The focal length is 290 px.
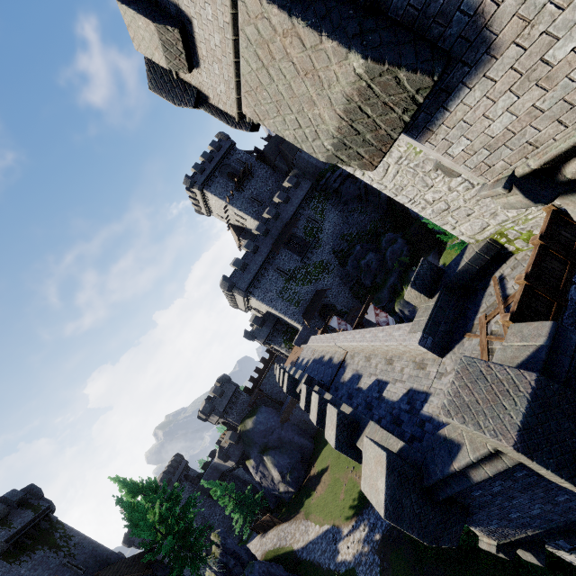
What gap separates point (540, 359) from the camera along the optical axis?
5.54 m

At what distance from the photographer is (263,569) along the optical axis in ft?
83.9

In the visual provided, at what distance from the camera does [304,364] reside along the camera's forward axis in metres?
30.3

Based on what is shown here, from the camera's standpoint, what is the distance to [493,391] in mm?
5242

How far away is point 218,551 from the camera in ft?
88.0

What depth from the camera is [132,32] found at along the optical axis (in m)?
8.35

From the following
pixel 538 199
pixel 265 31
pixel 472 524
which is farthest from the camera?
pixel 472 524

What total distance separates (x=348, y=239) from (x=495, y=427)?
129ft

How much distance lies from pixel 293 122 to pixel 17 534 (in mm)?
39781

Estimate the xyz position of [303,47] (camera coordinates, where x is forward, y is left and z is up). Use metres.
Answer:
(2.46, -0.13, 2.06)

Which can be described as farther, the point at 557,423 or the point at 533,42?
the point at 557,423

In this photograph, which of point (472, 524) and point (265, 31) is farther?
point (472, 524)

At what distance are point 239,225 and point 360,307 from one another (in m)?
27.3

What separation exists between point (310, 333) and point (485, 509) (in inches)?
1313

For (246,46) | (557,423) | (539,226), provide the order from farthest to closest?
(539,226), (557,423), (246,46)

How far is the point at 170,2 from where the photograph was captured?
294 inches

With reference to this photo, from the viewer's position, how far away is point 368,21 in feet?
7.77

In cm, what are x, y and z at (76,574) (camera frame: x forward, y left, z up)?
(2523, 1849, -2512)

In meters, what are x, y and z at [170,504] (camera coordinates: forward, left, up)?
(31.03, 12.65, -23.32)

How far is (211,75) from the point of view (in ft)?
29.4

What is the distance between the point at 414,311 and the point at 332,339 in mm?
17355

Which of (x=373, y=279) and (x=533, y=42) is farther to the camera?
(x=373, y=279)

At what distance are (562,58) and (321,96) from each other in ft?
5.99
